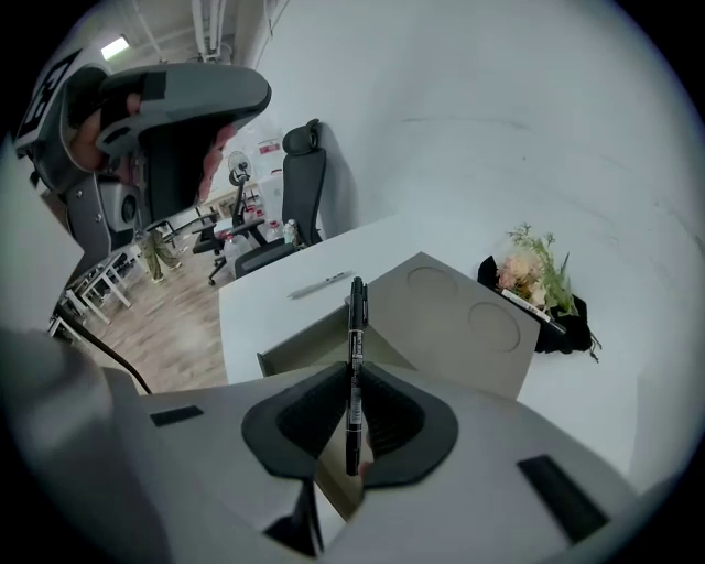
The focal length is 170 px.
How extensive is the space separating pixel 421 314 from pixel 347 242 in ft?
0.99

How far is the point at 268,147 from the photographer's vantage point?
1.09 m

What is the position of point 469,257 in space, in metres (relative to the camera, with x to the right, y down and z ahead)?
(0.297, -0.060, 0.374)

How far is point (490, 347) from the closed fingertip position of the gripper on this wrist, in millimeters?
184

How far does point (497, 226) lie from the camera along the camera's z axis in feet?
1.05

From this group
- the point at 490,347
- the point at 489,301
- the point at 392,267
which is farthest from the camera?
the point at 392,267

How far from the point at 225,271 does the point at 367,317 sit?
2419mm

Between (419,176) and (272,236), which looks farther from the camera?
(272,236)

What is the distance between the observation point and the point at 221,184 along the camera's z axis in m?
3.43

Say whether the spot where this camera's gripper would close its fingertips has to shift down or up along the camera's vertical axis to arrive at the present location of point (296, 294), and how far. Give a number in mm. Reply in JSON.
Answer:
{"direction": "up", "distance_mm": 25}

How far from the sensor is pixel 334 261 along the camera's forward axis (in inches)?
15.40

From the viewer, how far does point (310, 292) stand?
1.054 ft

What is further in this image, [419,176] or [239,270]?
[239,270]

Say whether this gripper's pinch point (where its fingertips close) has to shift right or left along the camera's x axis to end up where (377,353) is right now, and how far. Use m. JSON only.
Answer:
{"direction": "right", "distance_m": 0.039}

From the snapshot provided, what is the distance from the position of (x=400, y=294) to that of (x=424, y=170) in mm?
408

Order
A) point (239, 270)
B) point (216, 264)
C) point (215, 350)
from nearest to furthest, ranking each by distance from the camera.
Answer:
point (239, 270)
point (215, 350)
point (216, 264)

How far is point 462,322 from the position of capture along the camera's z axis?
193 mm

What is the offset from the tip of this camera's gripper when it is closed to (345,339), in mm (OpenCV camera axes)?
(-6, 35, 132)

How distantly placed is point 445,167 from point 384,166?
0.23m

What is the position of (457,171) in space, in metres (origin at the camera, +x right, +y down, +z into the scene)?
(0.263, -0.278, 0.336)

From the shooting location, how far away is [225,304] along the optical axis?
311mm

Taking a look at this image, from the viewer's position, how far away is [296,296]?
316 millimetres

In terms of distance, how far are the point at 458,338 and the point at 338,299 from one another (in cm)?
20.5

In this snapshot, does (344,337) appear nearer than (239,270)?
Yes

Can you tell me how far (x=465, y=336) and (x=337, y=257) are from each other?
0.31 meters

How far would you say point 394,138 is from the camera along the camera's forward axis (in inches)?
16.67

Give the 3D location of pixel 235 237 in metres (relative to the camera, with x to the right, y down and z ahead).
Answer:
(-1.149, -0.419, 1.383)
